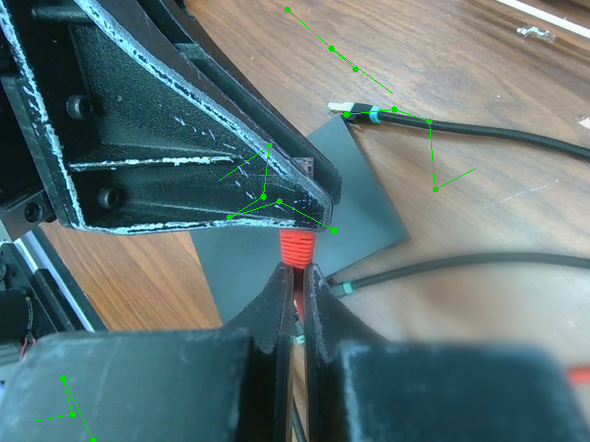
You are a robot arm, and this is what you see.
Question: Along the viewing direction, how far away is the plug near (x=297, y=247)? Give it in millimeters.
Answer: about 134 mm

